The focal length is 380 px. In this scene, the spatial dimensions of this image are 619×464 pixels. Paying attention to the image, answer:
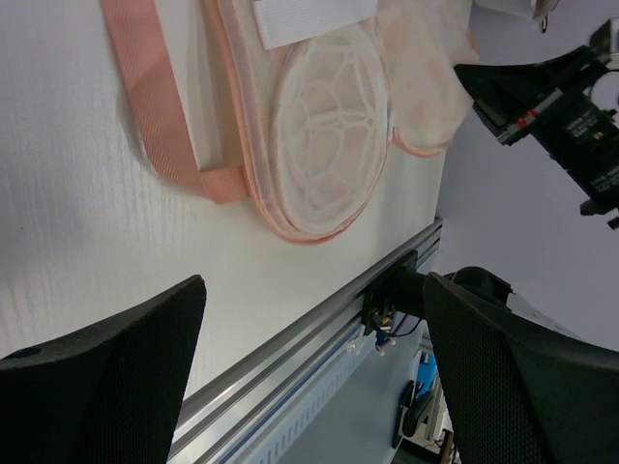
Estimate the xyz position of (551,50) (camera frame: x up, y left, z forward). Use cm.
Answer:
(31.4, -40.6, 64.3)

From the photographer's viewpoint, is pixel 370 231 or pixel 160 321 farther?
pixel 370 231

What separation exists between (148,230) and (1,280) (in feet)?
0.202

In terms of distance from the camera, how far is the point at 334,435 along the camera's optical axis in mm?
497

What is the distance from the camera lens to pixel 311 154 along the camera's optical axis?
0.828 feet

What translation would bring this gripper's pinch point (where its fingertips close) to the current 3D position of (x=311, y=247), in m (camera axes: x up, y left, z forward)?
(0.006, 0.001, 0.184)

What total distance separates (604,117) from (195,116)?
0.358m

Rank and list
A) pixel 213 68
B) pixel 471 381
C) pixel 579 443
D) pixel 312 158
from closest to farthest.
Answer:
pixel 579 443 → pixel 471 381 → pixel 213 68 → pixel 312 158

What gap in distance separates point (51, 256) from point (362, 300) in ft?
1.223

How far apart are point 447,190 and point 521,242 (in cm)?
17.4

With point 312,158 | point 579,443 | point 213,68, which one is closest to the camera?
point 579,443

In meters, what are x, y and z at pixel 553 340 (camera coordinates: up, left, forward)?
(-0.023, -0.052, 0.081)

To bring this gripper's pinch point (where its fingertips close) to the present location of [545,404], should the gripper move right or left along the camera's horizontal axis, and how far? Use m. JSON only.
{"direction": "right", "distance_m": 0.044}

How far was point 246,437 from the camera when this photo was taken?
11.97 inches

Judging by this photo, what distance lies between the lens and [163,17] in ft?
0.544

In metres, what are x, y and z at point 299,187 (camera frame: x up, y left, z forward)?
(0.030, 0.010, 0.245)

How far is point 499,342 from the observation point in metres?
0.086

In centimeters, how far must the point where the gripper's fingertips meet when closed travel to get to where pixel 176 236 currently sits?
8.9

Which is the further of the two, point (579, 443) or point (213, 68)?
point (213, 68)

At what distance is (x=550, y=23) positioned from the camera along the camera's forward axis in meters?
0.635

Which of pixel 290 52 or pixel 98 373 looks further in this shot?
pixel 290 52

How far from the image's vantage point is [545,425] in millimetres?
69

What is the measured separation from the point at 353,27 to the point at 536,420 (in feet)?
0.868

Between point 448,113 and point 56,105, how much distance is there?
35.0 cm

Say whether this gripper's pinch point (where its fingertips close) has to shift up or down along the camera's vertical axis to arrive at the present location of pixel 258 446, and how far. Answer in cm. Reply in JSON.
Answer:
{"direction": "down", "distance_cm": 16.5}

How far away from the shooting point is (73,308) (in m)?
0.160

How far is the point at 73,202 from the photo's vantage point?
151 mm
